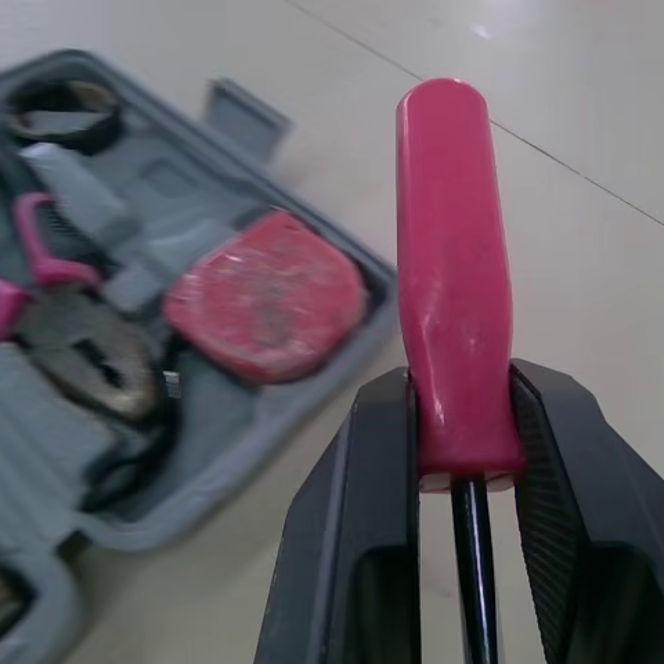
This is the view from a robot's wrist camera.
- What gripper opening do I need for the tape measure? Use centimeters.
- 5.5 cm
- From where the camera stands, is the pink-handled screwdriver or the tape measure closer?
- The pink-handled screwdriver
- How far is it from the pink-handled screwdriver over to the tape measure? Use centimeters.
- 9.3 cm
